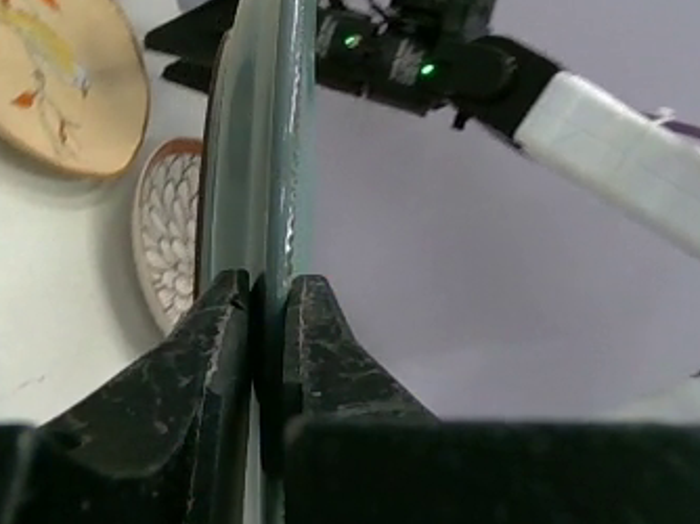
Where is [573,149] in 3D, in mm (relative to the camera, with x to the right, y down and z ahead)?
(135, -69, 503)

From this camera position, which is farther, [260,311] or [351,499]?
[260,311]

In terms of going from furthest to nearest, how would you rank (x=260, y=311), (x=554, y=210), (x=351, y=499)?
1. (x=554, y=210)
2. (x=260, y=311)
3. (x=351, y=499)

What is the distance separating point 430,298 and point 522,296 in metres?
0.087

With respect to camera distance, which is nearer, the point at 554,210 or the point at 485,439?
the point at 485,439

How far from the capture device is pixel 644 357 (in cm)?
75.1

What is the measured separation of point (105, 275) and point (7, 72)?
14.7 cm

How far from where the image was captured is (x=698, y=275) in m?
0.721

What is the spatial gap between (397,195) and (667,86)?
0.840 feet

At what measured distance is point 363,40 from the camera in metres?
0.565

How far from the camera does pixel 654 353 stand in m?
0.748

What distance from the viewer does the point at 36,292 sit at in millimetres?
488

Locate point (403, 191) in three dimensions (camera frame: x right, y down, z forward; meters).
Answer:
(0.050, -0.068, 0.789)

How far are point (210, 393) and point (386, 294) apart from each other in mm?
729

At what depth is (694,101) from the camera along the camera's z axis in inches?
27.20

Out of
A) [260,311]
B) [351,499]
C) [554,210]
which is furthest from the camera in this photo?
[554,210]

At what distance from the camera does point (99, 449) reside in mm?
71

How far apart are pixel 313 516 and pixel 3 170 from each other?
19.96 inches

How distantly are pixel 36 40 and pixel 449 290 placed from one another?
0.437 meters

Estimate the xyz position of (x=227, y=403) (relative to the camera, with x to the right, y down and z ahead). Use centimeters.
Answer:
(-1.4, 1.6, 9.2)

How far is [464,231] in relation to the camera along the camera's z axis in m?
0.779

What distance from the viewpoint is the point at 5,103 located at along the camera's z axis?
19.30 inches
